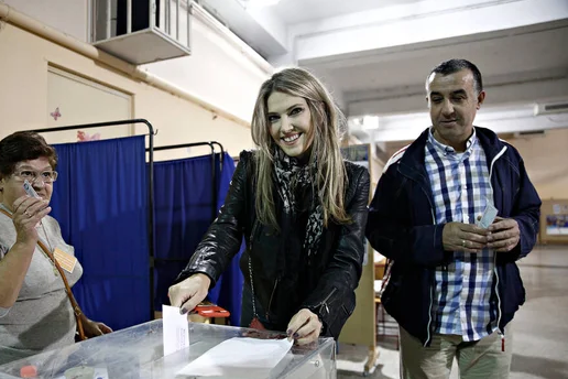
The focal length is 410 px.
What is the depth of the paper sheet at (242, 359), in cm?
77.1
